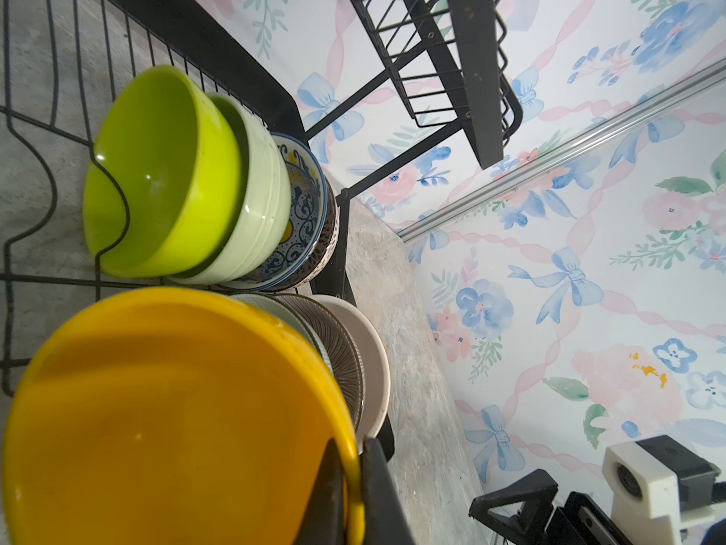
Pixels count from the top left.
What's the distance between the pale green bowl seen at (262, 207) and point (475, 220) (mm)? 795 millimeters.
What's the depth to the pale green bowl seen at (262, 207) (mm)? 167 millimeters.
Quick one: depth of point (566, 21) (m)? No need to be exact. 0.50 meters.
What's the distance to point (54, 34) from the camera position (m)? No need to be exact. 0.21 meters.
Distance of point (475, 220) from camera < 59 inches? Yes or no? Yes.
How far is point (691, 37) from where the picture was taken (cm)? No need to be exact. 60 centimeters.
